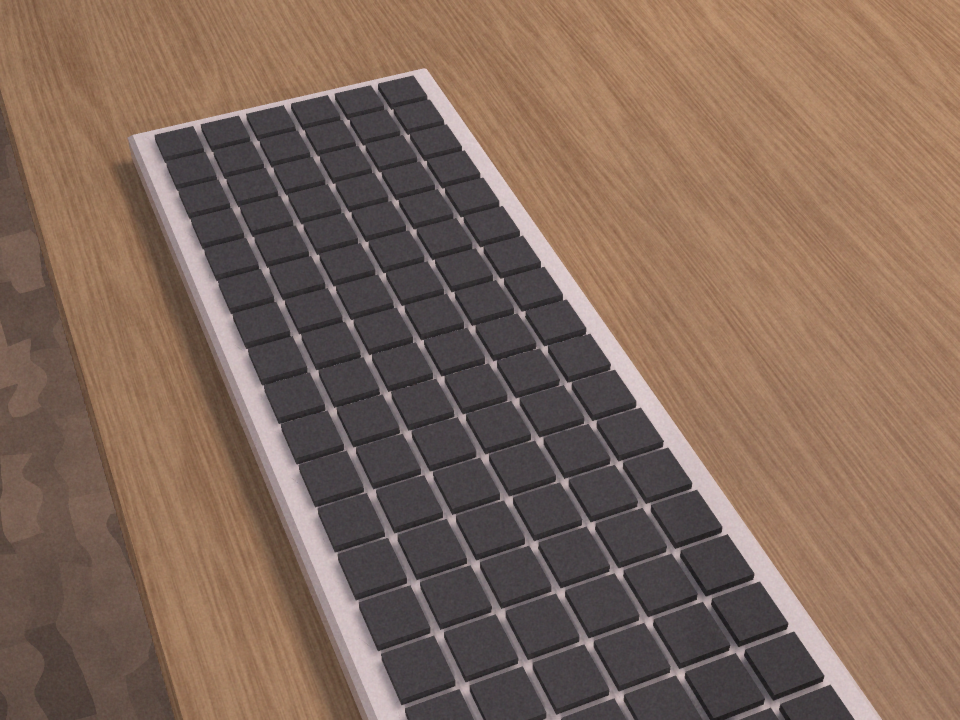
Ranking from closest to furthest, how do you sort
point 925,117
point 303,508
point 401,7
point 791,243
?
point 303,508, point 791,243, point 925,117, point 401,7

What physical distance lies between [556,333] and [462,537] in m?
0.092

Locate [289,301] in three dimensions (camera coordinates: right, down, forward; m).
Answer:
(-0.067, -0.021, 0.512)

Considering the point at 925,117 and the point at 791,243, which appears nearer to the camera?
the point at 791,243

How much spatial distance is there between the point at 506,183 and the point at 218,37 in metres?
0.180

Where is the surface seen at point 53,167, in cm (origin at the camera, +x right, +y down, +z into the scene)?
(-17.4, -7.9, 59.4)

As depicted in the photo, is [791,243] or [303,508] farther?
[791,243]

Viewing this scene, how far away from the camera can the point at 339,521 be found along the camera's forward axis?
1.448ft

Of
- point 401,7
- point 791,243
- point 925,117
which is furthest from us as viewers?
point 401,7

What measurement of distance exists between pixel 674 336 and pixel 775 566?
0.105m

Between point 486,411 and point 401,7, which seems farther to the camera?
point 401,7

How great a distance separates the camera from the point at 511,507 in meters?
0.449

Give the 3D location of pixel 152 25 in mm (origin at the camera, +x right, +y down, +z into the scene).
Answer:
(-151, -154, 671)

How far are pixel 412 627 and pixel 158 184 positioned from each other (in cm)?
23.3

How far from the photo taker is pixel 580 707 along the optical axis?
39.9cm

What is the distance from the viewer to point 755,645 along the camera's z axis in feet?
1.356

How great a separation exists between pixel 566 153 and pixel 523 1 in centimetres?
12.1

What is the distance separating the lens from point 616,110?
624 mm

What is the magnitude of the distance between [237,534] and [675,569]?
0.138m

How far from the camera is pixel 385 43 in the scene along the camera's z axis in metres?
0.661

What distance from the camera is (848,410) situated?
49.8cm

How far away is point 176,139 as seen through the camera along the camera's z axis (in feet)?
1.902

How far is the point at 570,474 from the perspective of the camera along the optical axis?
45.7 cm
